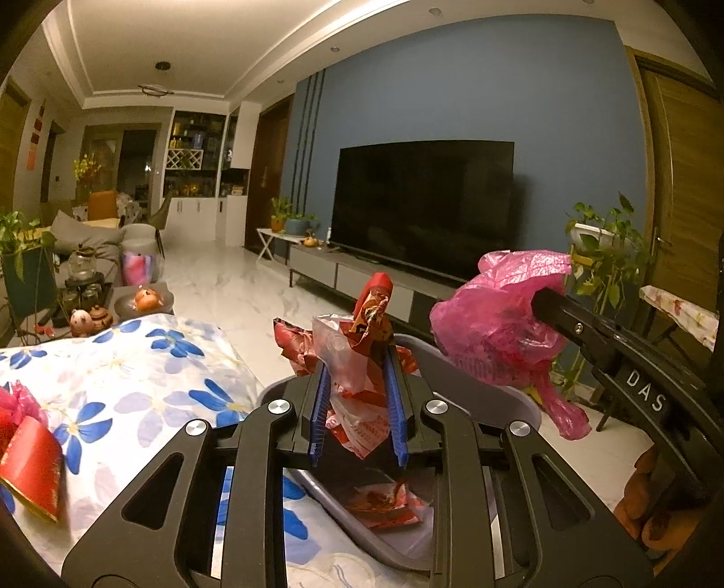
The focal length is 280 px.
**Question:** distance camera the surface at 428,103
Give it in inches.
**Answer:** ~64.1 in

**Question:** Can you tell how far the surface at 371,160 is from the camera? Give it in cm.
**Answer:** ~188.6 cm

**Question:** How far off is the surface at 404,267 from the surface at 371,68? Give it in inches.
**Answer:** ~74.2 in

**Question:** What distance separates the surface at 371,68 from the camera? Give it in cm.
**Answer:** ~194.2 cm

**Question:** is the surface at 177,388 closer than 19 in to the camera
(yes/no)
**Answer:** yes

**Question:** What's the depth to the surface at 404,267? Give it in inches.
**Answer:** ~75.5 in

